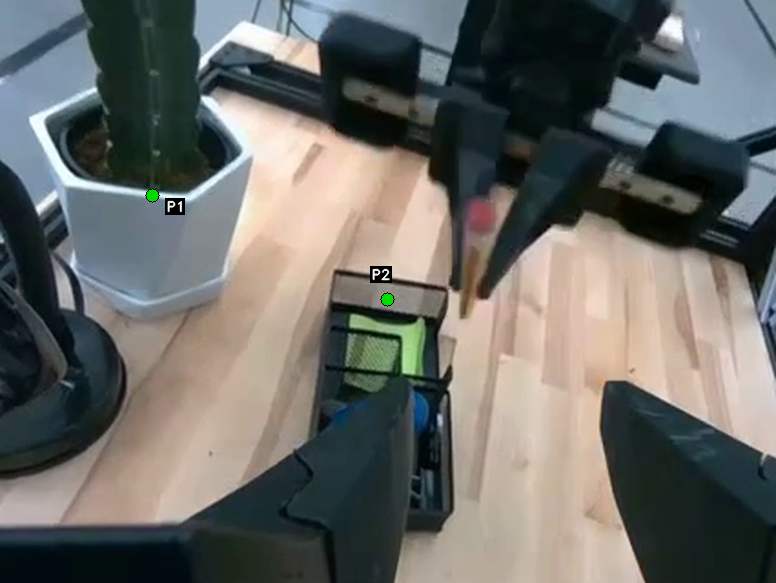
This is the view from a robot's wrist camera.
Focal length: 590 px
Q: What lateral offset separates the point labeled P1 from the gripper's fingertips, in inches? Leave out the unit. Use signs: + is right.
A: -8.4
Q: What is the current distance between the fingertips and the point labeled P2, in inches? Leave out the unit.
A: 17.1
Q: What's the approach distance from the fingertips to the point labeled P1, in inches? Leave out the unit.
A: 11.5
